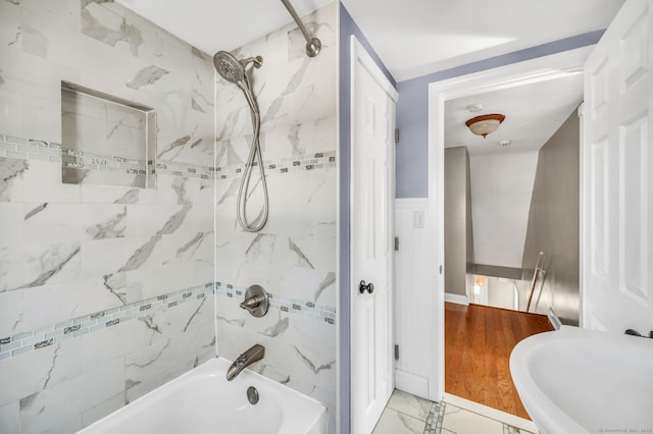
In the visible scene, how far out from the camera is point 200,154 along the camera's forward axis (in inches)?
61.7

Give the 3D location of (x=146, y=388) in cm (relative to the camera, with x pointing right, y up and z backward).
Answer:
(-90, -86, -132)

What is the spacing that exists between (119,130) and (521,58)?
223cm

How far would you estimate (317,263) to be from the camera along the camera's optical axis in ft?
4.24

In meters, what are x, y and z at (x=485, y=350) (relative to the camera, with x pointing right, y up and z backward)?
(1.51, -1.27, -2.52)

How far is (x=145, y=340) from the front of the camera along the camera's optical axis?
51.6 inches

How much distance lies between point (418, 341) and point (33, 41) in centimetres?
249

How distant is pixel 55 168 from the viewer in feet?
3.39

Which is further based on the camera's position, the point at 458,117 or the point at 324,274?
the point at 458,117

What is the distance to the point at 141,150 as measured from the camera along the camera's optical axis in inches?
53.6

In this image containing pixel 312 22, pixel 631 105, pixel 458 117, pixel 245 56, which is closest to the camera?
pixel 631 105

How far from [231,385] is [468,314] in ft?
10.3

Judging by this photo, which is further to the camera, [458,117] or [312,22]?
[458,117]

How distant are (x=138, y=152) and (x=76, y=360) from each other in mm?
957

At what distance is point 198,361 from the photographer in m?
1.57

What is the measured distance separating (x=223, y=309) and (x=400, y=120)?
175cm

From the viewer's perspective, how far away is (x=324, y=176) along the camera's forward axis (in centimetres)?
127

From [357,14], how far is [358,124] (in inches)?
20.3

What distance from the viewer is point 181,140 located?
4.81 ft

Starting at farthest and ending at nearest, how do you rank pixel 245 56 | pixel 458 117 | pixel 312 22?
pixel 458 117
pixel 245 56
pixel 312 22

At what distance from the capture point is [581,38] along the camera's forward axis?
4.66 ft

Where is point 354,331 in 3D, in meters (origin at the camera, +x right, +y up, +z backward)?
(0.14, -0.58, -1.33)

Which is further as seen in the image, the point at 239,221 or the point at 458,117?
the point at 458,117
